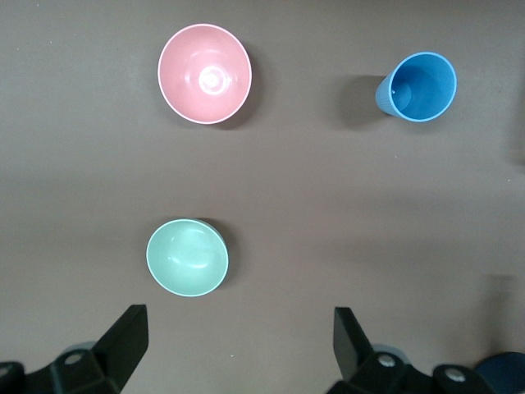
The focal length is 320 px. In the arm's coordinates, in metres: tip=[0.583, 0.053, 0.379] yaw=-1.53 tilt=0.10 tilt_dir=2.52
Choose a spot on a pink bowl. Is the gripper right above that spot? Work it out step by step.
Pink bowl: pixel (205, 67)
Spot straight below the gripper: (269, 190)
Gap right in the picture ≈ -0.096 m
Gap up in the picture ≈ 0.195 m
Picture right, in the arm's axes = (cos(yaw), sin(yaw)) = (cos(-1.53), sin(-1.53)) = (0.041, -0.999)
Picture up, in the arm's axes = (-sin(yaw), cos(yaw)) = (0.999, 0.041)
Move = gap right × picture right + gap up × picture up = -0.096 × (0.041, -0.999) + 0.195 × (0.999, 0.041) = (0.191, 0.104) m
New position = tip + move = (0.583, 0.053) + (0.191, 0.104) = (0.774, 0.157) m
Length of the move = √(0.191² + 0.104²) = 0.217 m
Lined up (within 0.02 m)? 0.217 ≥ 0.02, so no
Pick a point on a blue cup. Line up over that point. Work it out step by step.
Blue cup: pixel (416, 92)
Spot straight below the gripper: (269, 190)
Gap right in the picture ≈ 0.222 m
Gap up in the picture ≈ 0.153 m
Picture right, in the arm's axes = (cos(yaw), sin(yaw)) = (cos(-1.53), sin(-1.53)) = (0.041, -0.999)
Picture up, in the arm's axes = (-sin(yaw), cos(yaw)) = (0.999, 0.041)
Move = gap right × picture right + gap up × picture up = 0.222 × (0.041, -0.999) + 0.153 × (0.999, 0.041) = (0.162, -0.216) m
New position = tip + move = (0.583, 0.053) + (0.162, -0.216) = (0.745, -0.163) m
Length of the move = √(0.162² + (-0.216)²) = 0.270 m
Lined up before moving (within 0.02 m)? 0.270 ≥ 0.02, so no
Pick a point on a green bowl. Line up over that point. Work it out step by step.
Green bowl: pixel (186, 252)
Spot straight below the gripper: (269, 190)
Gap right in the picture ≈ -0.148 m
Gap up in the picture ≈ -0.110 m
Picture right, in the arm's axes = (cos(yaw), sin(yaw)) = (cos(-1.53), sin(-1.53)) = (0.041, -0.999)
Picture up, in the arm's axes = (-sin(yaw), cos(yaw)) = (0.999, 0.041)
Move = gap right × picture right + gap up × picture up = -0.148 × (0.041, -0.999) + (-0.110) × (0.999, 0.041) = (-0.116, 0.143) m
New position = tip + move = (0.583, 0.053) + (-0.116, 0.143) = (0.467, 0.196) m
Length of the move = √((-0.116)² + 0.143²) = 0.184 m
Lined up before moving (within 0.02 m)? 0.184 ≥ 0.02, so no
